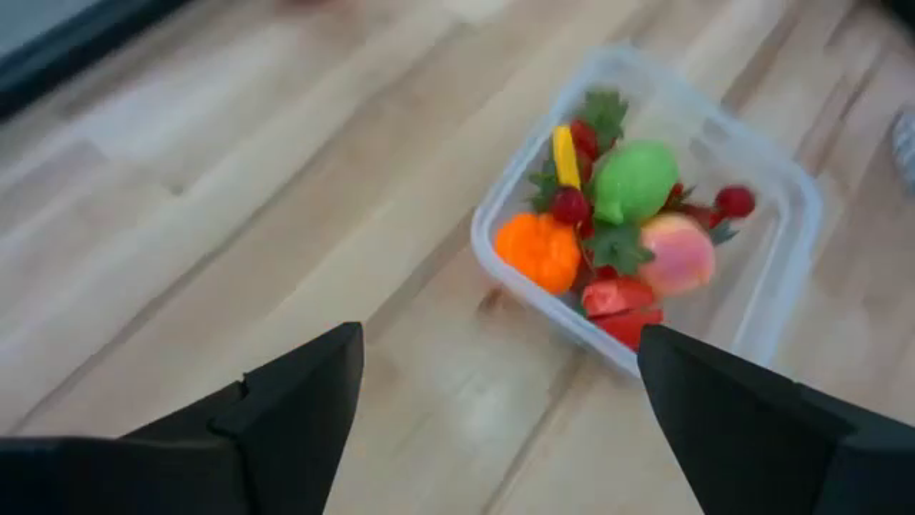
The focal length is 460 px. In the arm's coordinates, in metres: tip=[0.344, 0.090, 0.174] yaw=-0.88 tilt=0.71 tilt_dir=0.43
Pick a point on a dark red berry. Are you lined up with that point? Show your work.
Dark red berry: pixel (582, 133)
Spot straight below the gripper: (416, 391)
Offset right in the image ~ 0.093 m
Offset up in the image ~ 0.152 m
Image right, in the arm's axes = (cos(yaw), sin(yaw)) = (cos(-0.88), sin(-0.88)) = (0.637, -0.771)
Image up, in the arm's axes = (-sin(yaw), cos(yaw)) = (0.771, 0.637)
Move = offset right * image right + offset up * image up = 0.093 * (0.637, -0.771) + 0.152 * (0.771, 0.637) = (0.176, 0.025) m
Target = tip + move = (0.344, 0.090) + (0.176, 0.025) = (0.520, 0.115) m
Length of the move = sqrt(0.176**2 + 0.025**2) = 0.178 m
Lined up (within 0.02 m)? 0.178 >= 0.02, so no
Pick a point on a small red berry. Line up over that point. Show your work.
Small red berry: pixel (735, 200)
Spot straight below the gripper: (416, 391)
Offset right in the image ~ 0.194 m
Offset up in the image ~ 0.115 m
Image right, in the arm's axes = (cos(yaw), sin(yaw)) = (cos(-0.88), sin(-0.88)) = (0.637, -0.771)
Image up, in the arm's axes = (-sin(yaw), cos(yaw)) = (0.771, 0.637)
Move = offset right * image right + offset up * image up = 0.194 * (0.637, -0.771) + 0.115 * (0.771, 0.637) = (0.212, -0.076) m
Target = tip + move = (0.344, 0.090) + (0.212, -0.076) = (0.556, 0.014) m
Length of the move = sqrt(0.212**2 + (-0.076)**2) = 0.225 m
Lined up before moving (within 0.02 m)? 0.225 >= 0.02, so no
